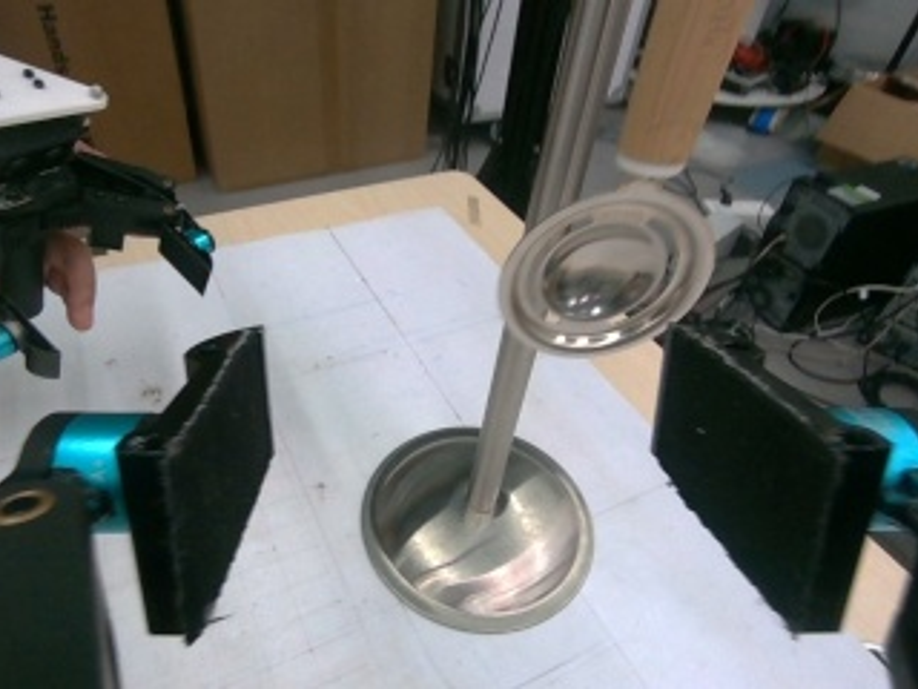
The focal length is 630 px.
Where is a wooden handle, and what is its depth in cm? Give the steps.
Location: (649, 136)
Endpoints: (641, 66), (713, 96)
Span in pixels = sqrt((713 - 641)**2 + (96 - 66)**2) = 78 px
Actual span ~ 2.0 cm
Distance from the camera = focal length * actual span / span in pixels = 630 * 2.0 / 78 = 16.2 cm
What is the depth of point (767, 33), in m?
2.70
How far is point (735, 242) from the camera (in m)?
1.71
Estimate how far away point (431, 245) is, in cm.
63.2
